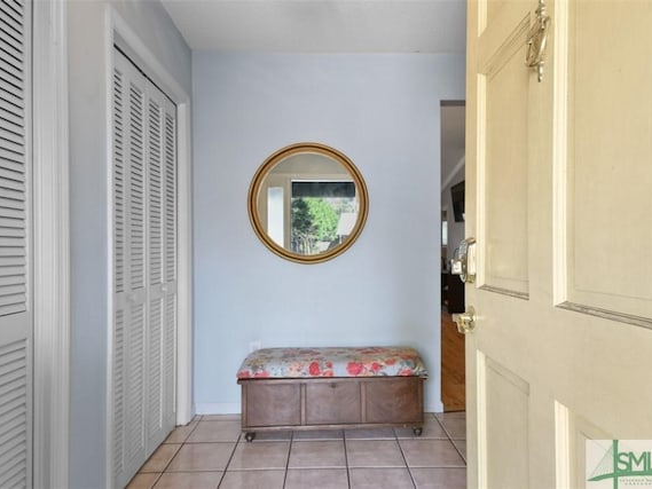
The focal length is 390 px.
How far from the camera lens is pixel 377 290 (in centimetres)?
265

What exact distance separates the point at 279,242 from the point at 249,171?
20.3 inches

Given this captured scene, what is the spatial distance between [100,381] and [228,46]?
2099 millimetres

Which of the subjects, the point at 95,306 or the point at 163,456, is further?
the point at 163,456

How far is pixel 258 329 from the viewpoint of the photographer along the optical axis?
2643 millimetres

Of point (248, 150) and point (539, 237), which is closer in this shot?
point (539, 237)

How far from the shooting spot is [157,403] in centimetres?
222

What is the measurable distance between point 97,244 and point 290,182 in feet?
4.41

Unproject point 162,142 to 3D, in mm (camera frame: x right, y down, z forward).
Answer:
(-931, -580, 2250)

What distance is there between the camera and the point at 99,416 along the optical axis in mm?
1546

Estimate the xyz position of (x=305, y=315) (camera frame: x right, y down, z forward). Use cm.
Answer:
(-14, 48, 265)

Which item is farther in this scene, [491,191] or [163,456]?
[163,456]

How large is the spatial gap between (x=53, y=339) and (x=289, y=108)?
1.94m

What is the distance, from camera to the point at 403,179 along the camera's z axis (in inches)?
104

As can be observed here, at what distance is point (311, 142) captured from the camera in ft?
8.66

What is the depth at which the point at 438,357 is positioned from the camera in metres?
2.65

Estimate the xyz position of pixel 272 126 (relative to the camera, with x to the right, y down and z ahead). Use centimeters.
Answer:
(-36, -79, 264)

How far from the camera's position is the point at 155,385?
7.16ft

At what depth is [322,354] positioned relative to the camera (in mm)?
2431

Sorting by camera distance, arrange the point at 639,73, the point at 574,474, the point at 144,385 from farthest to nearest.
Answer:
the point at 144,385 > the point at 574,474 > the point at 639,73

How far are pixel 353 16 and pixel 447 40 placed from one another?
0.66m

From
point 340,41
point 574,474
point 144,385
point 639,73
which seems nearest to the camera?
point 639,73

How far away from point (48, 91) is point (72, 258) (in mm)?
551
